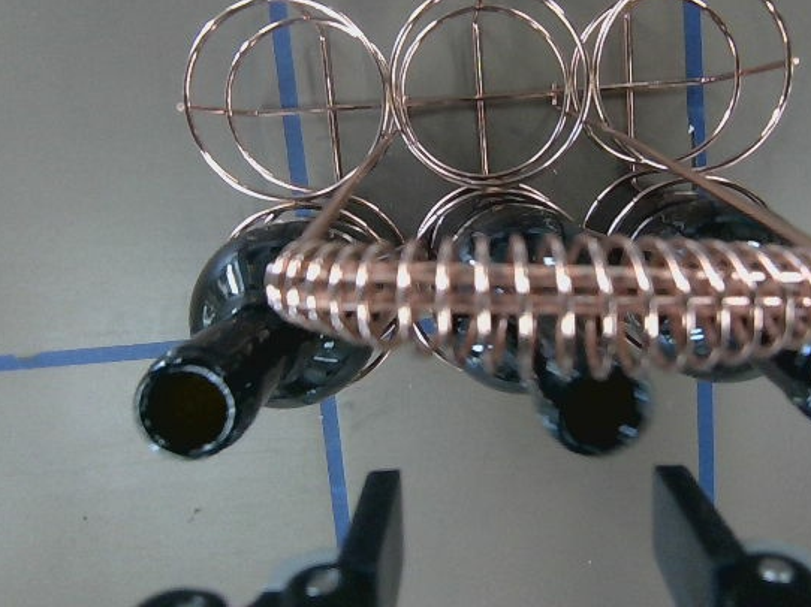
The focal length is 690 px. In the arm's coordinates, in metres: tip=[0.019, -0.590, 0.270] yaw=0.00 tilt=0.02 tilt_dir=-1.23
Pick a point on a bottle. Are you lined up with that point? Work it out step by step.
Bottle: pixel (243, 361)
Spot straight below the gripper: (493, 296)
Gap right in the picture ≈ -0.070 m
Gap up in the picture ≈ 0.031 m, after correcting for the viewing angle (in raw pixels, the point is below the landing spot)
Picture right, in the arm's axes = (cos(yaw), sin(yaw)) = (cos(0.00), sin(0.00)) = (1.000, 0.000)
Picture up, in the arm's axes = (-sin(yaw), cos(yaw)) = (0.000, 1.000)
Move = gap right × picture right + gap up × picture up = -0.070 × (1.000, 0.000) + 0.031 × (0.000, 1.000) = (-0.070, 0.031) m
Goal = tip + move = (0.019, -0.590) + (-0.070, 0.031) = (-0.051, -0.559) m
Length of the move = √((-0.070)² + 0.031²) = 0.077 m
Lined up (within 0.02 m)? 0.077 ≥ 0.02, so no
